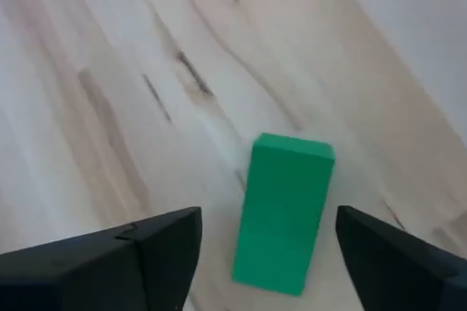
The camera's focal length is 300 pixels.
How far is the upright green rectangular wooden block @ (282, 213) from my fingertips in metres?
0.006
